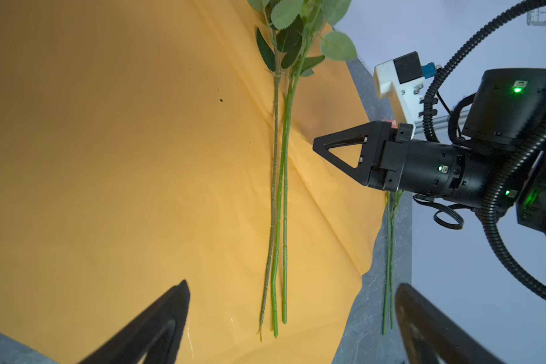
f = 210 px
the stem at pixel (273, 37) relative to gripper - Left by 0.013 m, up by 0.121 m, forward by 0.281 m.
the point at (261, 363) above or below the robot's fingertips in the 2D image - Below.
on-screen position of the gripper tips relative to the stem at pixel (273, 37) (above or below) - Below.
